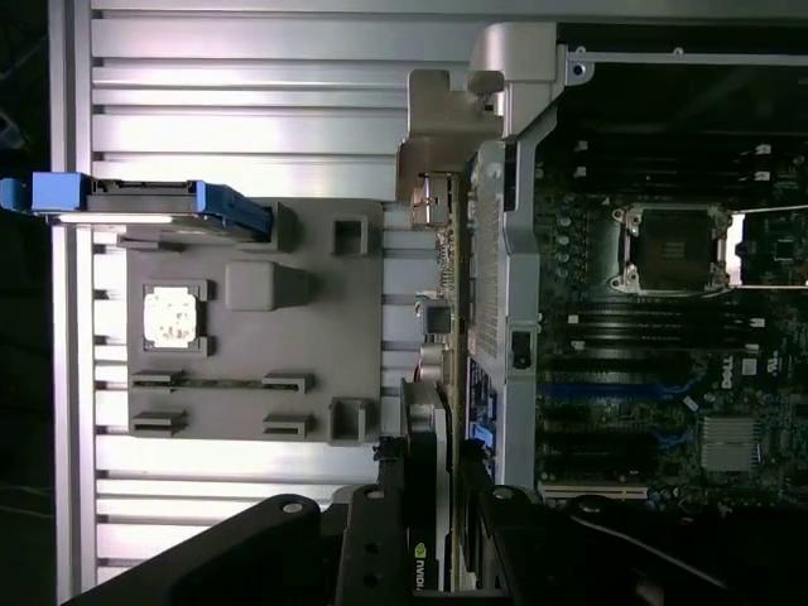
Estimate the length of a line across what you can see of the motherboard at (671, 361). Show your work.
True size ≈ 30.9 cm
Edge pixels: (671, 136), (671, 509)
Size in pixels = 509 - 136 = 373 px
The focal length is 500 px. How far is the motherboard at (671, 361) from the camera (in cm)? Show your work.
Depth = focal length · true size / size in pixels = 500 · 30.9 / 373 = 41.4 cm
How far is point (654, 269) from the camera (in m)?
0.405
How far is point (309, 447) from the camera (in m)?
0.435
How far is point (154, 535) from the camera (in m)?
0.443
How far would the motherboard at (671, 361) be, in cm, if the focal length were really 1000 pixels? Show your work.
Depth = focal length · true size / size in pixels = 1000 · 30.9 / 373 = 82.8 cm
